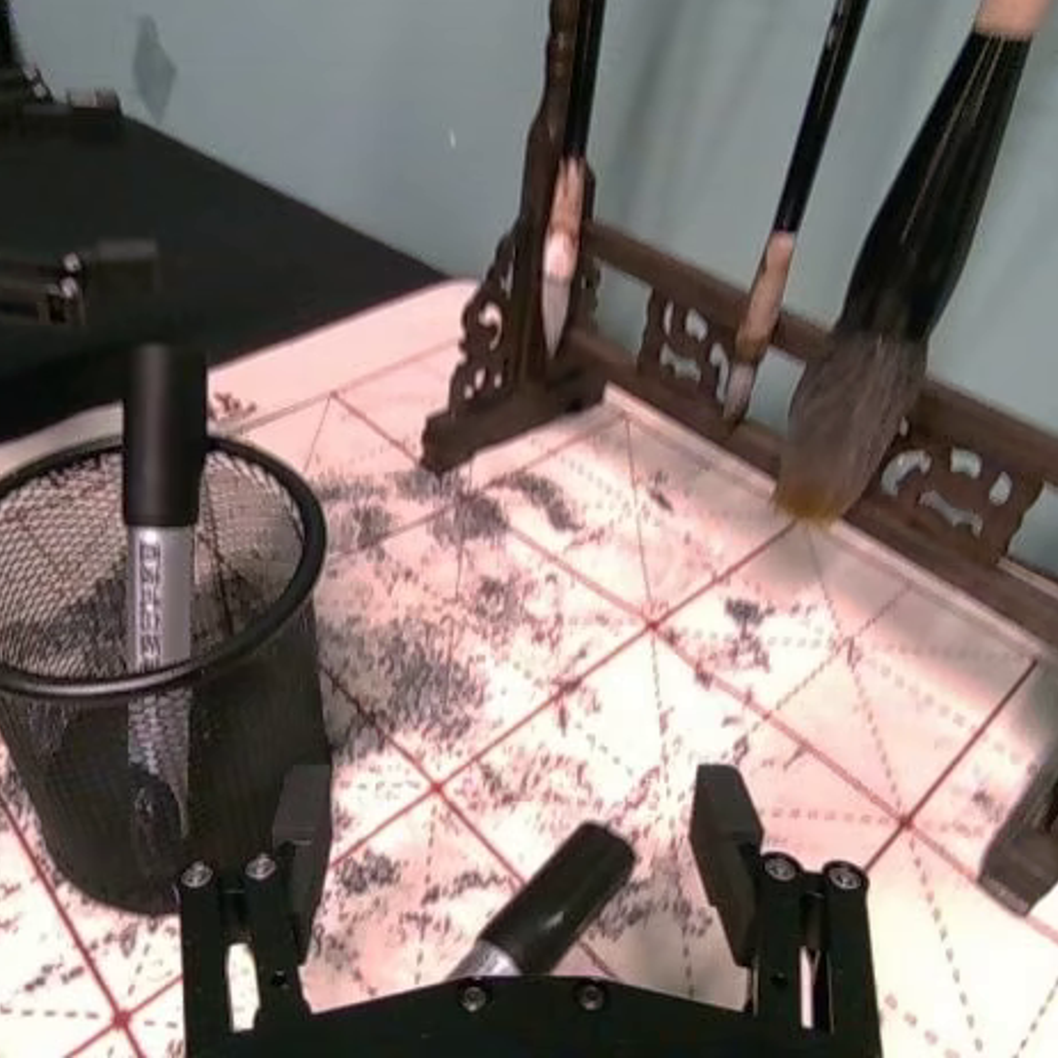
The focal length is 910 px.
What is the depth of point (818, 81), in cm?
23.9
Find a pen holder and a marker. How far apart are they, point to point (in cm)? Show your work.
Pen holder: pixel (1, 669), depth ≈ 17.8 cm
Marker: pixel (543, 903), depth ≈ 22.8 cm
Gap across the image ≈ 13.1 cm
Depth gap = 22.8 − 17.8 = 5.0 cm
Total distance = √(gap across the image² + depth gap²) = √(13.1² + 5.0²) = 14.0 cm
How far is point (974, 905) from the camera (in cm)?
25.0
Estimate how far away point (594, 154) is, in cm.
44.7
